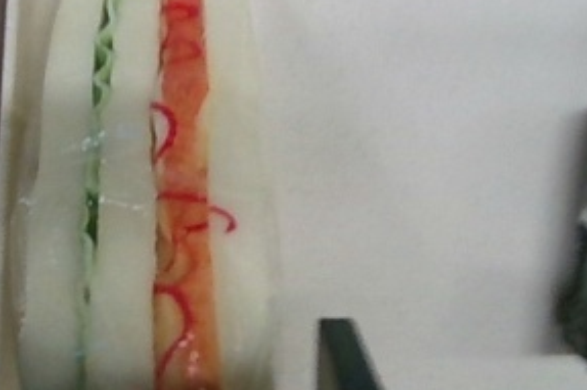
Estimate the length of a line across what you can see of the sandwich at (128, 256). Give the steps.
Physical size ~ 5.2 cm
Edge pixels: (19, 260), (275, 251)
Size in the image = sqrt((275 - 19)**2 + (260 - 251)**2) = 256 px
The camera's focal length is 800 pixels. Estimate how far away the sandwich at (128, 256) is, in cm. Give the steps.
Distance from the camera = focal length * physical size / size in the image = 800 * 5.2 / 256 = 16.2 cm
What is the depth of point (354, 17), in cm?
22.7
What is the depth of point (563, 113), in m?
0.234
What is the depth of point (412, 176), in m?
0.234
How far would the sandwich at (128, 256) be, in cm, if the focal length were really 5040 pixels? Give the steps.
Distance from the camera = focal length * physical size / size in the image = 5040 * 5.2 / 256 = 102.4 cm
